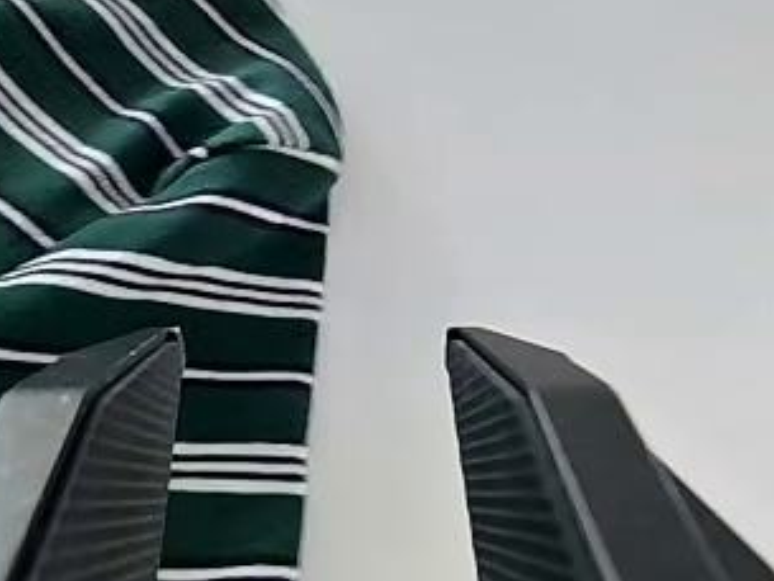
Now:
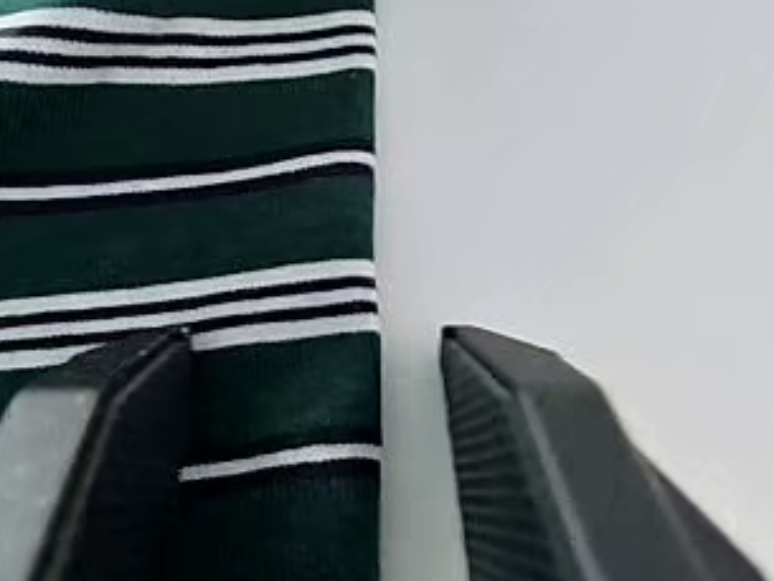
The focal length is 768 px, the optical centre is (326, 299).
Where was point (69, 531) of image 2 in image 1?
on the gripper
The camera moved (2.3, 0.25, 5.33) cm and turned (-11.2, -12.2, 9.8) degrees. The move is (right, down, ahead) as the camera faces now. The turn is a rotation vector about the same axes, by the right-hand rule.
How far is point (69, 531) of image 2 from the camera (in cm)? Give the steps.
Same point in image 1: it moves with the camera, so can't triangulate
Depth by eye ≈ 6.0 cm
